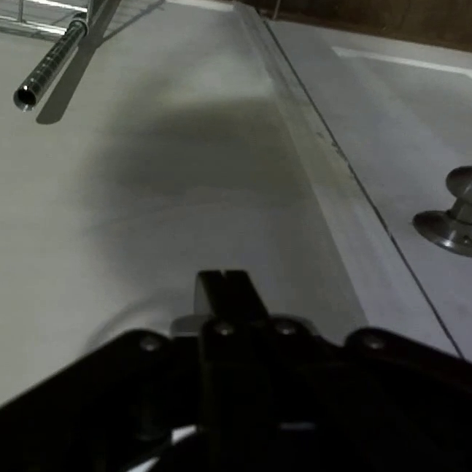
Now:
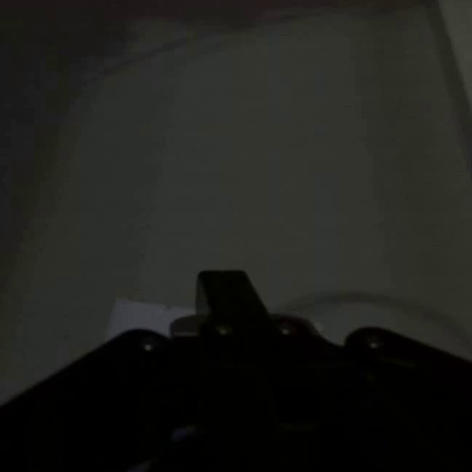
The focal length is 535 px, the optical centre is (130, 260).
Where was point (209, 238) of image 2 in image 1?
hidden
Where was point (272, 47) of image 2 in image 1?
[203, 214]
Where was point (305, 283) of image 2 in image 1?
hidden
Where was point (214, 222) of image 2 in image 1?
hidden
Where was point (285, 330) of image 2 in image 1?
on the gripper
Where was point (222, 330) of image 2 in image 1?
on the gripper
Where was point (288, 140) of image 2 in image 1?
hidden
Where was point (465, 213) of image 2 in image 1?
hidden
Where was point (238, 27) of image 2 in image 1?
[175, 194]
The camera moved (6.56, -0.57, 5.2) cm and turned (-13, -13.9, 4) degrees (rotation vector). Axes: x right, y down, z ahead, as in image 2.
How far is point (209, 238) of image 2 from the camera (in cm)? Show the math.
In image 1: hidden, so can't triangulate
Estimated depth ≈ 24.0 cm
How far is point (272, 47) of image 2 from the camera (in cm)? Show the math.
In image 1: (203, 214)
Lens distortion: small
Without the rotation = (203, 214) rotated by (13, 13.9, -4) degrees = (342, 68)
Shift in x = 342 - 272 = 70 px
Pixels from centre = 342 - 130 = 212 px
Depth = (focal length * move right - pixels from centre * move ahead) / shift = (535 * 6.56 - 212 * 5.2) / 70 = (3509.6 - 1102.4) / 70 = 2407.2 / 70 = 34.4 cm
